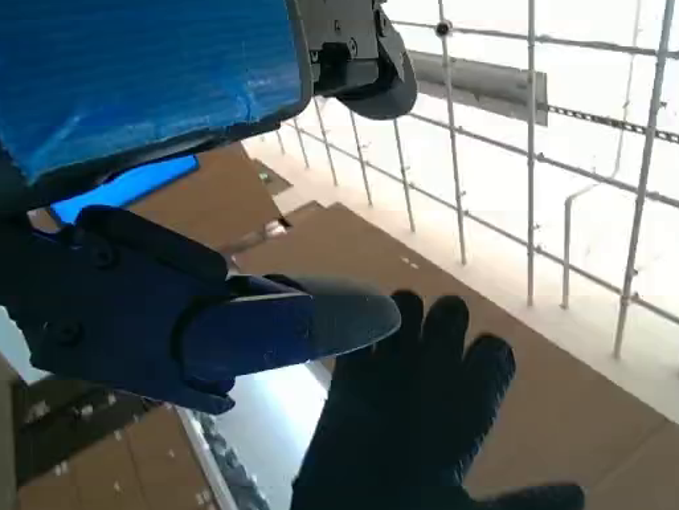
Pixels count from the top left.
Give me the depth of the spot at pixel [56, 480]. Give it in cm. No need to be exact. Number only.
233
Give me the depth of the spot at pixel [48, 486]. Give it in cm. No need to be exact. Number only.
231
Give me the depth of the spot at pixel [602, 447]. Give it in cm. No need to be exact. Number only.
216
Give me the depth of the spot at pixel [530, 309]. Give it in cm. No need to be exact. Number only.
299
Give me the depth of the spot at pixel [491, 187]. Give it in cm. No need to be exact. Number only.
330
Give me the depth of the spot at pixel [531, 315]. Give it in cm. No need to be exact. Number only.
295
